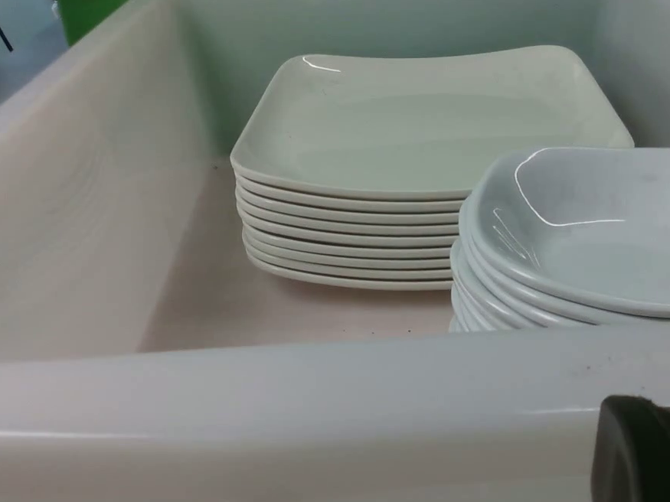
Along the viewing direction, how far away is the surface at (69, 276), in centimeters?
32.7 centimeters
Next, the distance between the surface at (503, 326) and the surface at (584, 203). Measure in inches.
3.6 inches
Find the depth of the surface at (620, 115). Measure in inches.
20.8 inches
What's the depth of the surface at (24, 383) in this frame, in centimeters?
16.0 centimeters
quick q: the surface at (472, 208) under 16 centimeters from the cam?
no
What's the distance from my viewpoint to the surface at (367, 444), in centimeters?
14.1 centimeters
